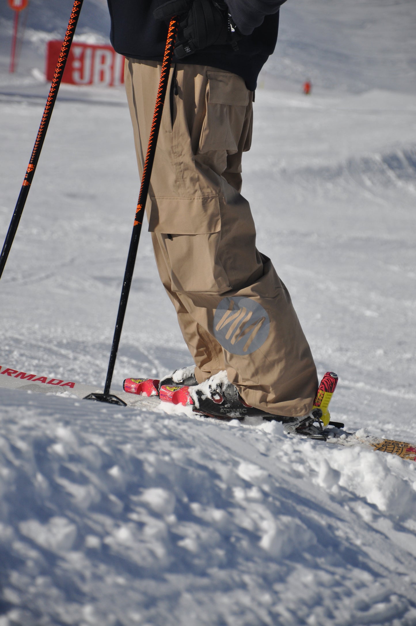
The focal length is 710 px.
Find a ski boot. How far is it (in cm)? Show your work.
Position in the image: (225, 400)
Opposite edges: (188, 389), (296, 421)
Size in the image = √((296 - 188)² + (421 - 389)²) = 113 px
True size ≈ 33.2 cm
Depth = focal length · true size / size in the image = 710 · 33.2 / 113 = 208.6 cm
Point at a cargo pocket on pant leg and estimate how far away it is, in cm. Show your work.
Position in the image: (191, 242)
Opposite edges: (176, 198), (207, 292)
Size in the image = √((207 - 176)² + (292 - 198)²) = 99 px
True size ≈ 27.2 cm
Depth = focal length · true size / size in the image = 710 · 27.2 / 99 = 195.1 cm
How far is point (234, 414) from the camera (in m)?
2.090
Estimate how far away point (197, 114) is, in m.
1.901
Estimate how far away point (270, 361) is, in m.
1.983
